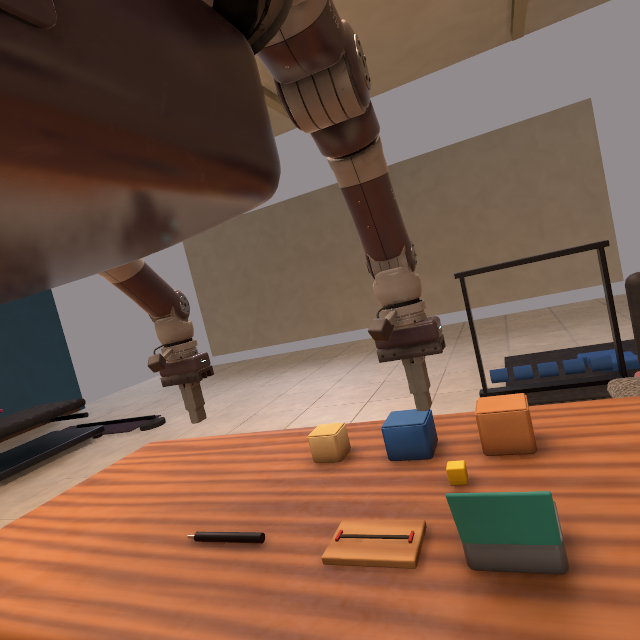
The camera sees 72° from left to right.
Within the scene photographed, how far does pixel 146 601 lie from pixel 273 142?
66.3cm

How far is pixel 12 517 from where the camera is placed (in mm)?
3127

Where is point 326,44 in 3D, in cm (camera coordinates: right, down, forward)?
(0.6, -23.7, 37.6)

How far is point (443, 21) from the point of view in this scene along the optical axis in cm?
357.5

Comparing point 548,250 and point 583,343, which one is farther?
point 548,250

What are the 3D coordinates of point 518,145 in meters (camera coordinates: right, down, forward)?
(3.396, -2.985, 7.477)

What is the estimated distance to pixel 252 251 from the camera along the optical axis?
31.944ft

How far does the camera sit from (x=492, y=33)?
398.0 cm

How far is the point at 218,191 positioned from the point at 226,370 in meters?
7.859

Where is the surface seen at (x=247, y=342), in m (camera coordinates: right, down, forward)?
(-1.689, 0.524, 10.180)

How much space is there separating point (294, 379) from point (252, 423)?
1583mm

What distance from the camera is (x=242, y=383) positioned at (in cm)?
618.1

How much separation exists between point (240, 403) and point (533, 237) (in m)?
5.840

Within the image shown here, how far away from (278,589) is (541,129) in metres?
8.495

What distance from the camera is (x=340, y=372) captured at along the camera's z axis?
536.4cm

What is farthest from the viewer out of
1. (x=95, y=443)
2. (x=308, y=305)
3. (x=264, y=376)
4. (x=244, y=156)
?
(x=308, y=305)

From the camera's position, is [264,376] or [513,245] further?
[513,245]

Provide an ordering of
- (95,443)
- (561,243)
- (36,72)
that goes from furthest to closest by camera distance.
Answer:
(561,243), (95,443), (36,72)

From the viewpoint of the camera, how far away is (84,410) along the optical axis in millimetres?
7117

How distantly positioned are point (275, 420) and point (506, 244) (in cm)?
580.0

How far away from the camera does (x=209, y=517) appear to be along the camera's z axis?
80.9 cm

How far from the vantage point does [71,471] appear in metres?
3.906

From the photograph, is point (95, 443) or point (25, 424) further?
point (95, 443)
